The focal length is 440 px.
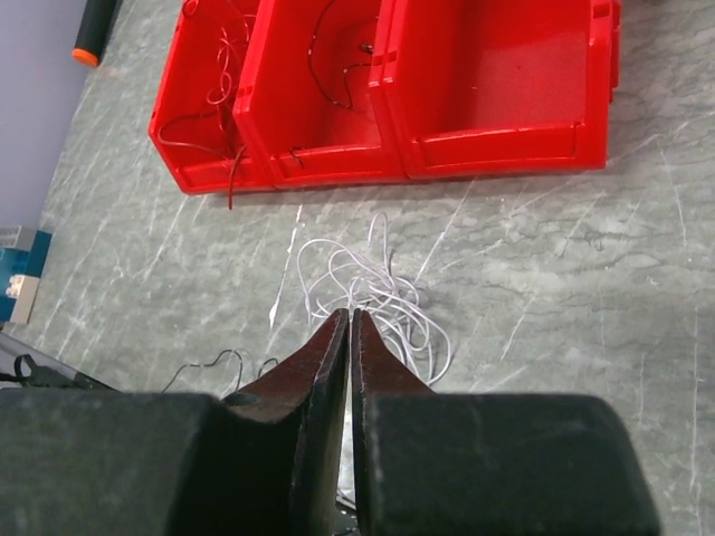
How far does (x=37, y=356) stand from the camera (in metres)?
0.55

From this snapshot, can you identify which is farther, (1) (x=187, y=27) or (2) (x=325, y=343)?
(1) (x=187, y=27)

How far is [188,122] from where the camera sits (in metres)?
0.41

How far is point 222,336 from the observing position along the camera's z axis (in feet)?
1.29

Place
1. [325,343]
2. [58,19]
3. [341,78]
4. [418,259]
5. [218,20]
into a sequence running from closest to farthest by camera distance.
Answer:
[325,343], [418,259], [341,78], [218,20], [58,19]

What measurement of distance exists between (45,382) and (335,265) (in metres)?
0.40

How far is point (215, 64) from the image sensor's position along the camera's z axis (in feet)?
1.41

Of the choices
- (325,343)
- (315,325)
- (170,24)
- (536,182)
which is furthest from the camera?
(170,24)

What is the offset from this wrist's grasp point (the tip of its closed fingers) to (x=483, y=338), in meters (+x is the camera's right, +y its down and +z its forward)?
(0.079, 0.027, 0.127)

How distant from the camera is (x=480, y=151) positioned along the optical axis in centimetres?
26.6

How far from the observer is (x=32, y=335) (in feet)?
1.88

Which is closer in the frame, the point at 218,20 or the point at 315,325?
the point at 315,325

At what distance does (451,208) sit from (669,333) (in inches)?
5.84

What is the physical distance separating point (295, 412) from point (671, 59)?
308 mm

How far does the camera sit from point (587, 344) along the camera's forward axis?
246 millimetres

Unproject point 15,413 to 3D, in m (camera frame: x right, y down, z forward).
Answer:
(-0.027, 0.011, 0.033)

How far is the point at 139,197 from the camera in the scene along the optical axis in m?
0.52

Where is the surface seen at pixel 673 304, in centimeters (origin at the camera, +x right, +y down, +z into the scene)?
(16.2, 2.0, 23.0)

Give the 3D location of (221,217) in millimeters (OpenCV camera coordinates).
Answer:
(-143, -48, 432)

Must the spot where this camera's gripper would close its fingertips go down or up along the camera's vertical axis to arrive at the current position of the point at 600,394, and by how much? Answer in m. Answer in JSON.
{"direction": "down", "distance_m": 0.052}

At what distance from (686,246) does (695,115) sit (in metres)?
0.08

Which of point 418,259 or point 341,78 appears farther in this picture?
point 341,78

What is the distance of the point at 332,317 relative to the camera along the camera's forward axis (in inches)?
5.43

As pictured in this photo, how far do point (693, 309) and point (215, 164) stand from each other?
359 mm

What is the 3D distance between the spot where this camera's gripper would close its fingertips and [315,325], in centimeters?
20.0

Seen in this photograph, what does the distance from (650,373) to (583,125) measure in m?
0.14

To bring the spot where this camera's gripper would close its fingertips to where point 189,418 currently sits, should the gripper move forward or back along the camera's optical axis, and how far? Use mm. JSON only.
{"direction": "back", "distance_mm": 114}
